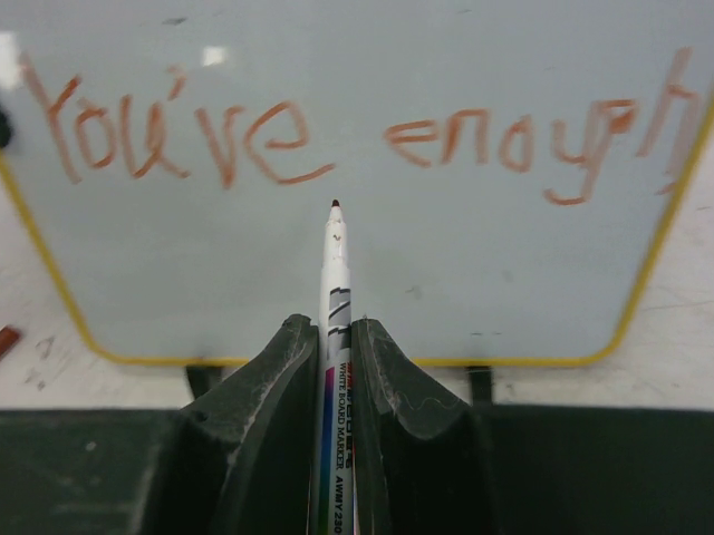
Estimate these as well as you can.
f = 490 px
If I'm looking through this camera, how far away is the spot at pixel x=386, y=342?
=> 0.116 metres
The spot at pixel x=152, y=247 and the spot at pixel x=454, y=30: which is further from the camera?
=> The spot at pixel x=152, y=247
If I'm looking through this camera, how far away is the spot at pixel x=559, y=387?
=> 0.286 metres
